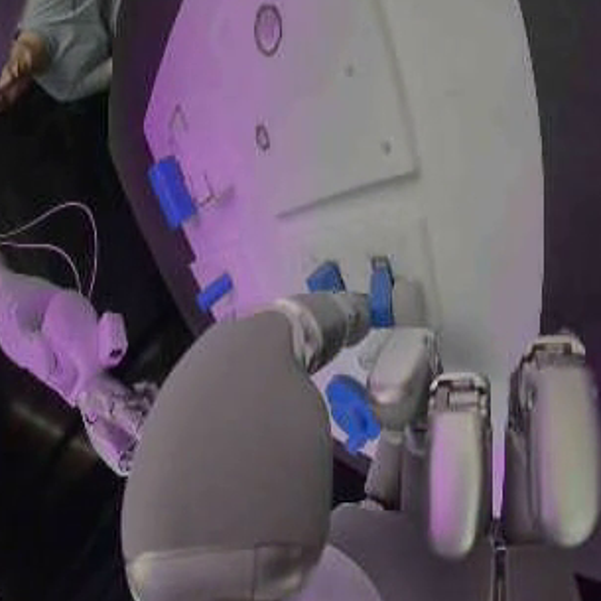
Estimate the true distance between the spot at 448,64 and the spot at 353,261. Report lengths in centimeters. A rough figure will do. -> Close to 9 centimeters.
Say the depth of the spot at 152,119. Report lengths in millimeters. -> 285 millimeters, roughly.
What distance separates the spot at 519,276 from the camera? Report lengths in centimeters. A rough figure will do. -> The spot at 519,276 sits about 9 centimeters away.
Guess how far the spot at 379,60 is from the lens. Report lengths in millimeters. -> Around 91 millimeters.
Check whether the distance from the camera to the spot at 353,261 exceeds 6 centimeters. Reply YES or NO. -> YES
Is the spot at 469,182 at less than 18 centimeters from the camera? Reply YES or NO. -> YES
